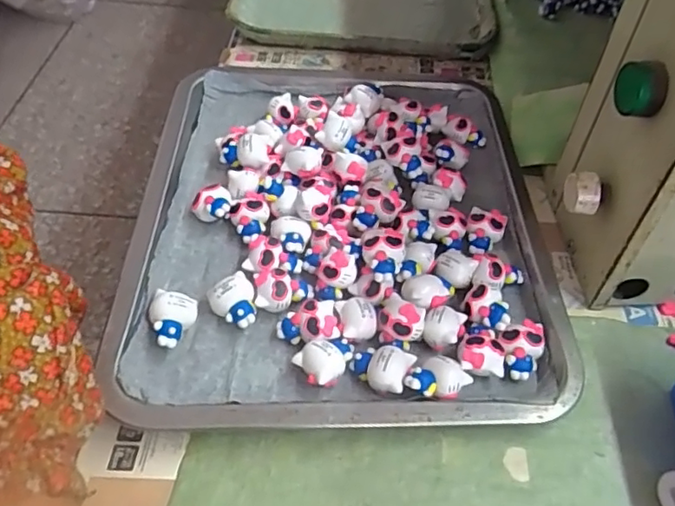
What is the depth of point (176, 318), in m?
0.322
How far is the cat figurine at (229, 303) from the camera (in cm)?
34.6
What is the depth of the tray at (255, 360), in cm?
39.2
